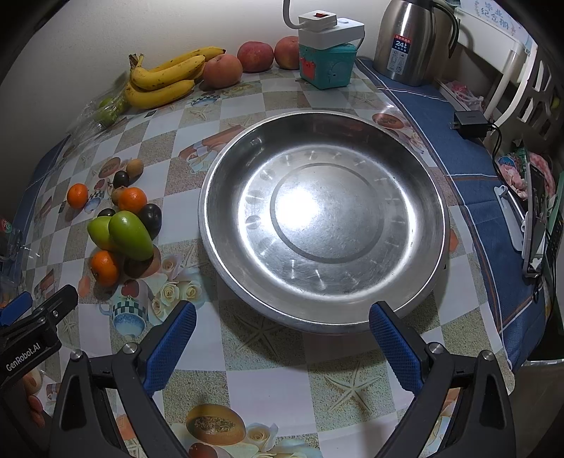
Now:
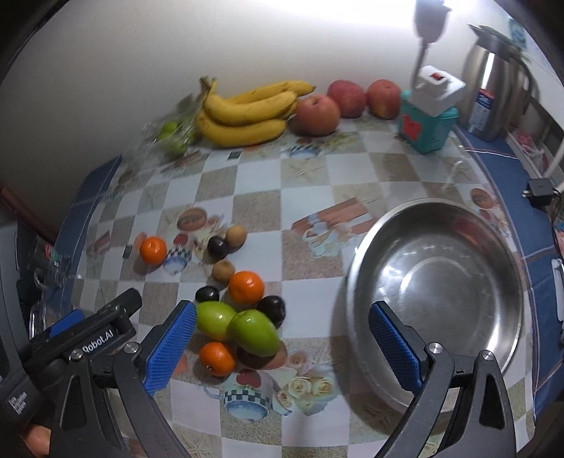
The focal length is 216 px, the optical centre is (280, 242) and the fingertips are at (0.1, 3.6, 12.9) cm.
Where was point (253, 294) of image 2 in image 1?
[133, 204]
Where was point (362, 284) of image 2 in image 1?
[221, 183]
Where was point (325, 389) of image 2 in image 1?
[192, 294]
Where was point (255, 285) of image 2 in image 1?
[136, 196]
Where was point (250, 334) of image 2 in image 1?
[122, 234]
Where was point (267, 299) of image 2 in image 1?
[144, 207]
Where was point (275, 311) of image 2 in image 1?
[150, 217]
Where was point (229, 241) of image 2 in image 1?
[129, 172]
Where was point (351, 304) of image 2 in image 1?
[205, 200]
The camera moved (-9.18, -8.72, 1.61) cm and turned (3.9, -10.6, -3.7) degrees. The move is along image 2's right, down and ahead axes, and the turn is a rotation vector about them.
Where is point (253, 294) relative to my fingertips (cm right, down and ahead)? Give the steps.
Match in image 1: (133, 204)
Lens distortion: too large to triangulate
Depth by eye ≈ 20.4 cm
Right of the camera ≈ -2.7 cm
Down from the camera ≈ 5.0 cm
From the fingertips = (right, down, depth) − fingertips = (-2.7, 5.0, 20.4) − (0.1, 3.6, 12.9) = (-2.8, 1.4, 7.5) cm
Between the fingers? no
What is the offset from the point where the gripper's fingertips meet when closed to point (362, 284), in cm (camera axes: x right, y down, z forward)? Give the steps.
Match in image 1: (221, 183)
Lens distortion: too large to triangulate
Depth by eye ≈ 19.3 cm
Right of the camera ≈ 7.7 cm
Down from the camera ≈ 4.0 cm
From the fingertips = (right, down, depth) − fingertips = (7.7, 4.0, 19.3) − (0.1, 3.6, 12.9) = (7.6, 0.4, 6.4) cm
Between the fingers? no
